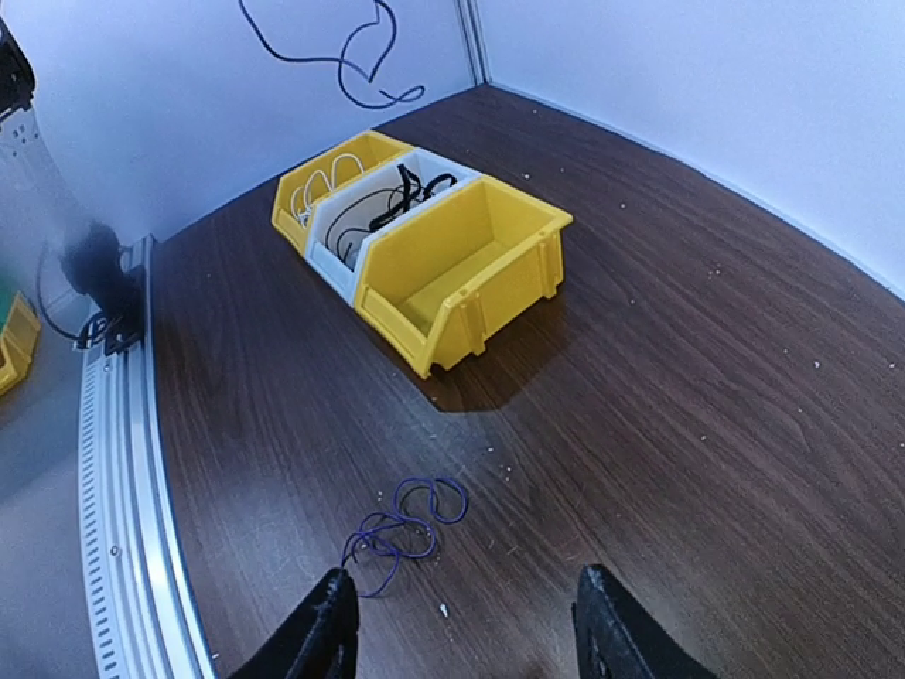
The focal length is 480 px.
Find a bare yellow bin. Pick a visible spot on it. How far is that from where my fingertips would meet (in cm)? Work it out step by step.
Where the fingertips would meet: pixel (467, 593), depth ≈ 9.2 cm
Bare yellow bin: pixel (495, 272), depth ≈ 36.9 cm
Ahead = object depth - fingertip depth = 36.9 - 9.2 = 27.7 cm
Right of the fingertips ≈ 2.6 cm
Down from the fingertips ≈ -10.4 cm
Straight-line distance = √(ahead² + right² + down²) = √(27.7² + 2.6² + (-10.4)²) = 29.7 cm
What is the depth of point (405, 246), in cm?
44.1
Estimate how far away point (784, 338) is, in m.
0.36
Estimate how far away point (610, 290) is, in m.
0.44
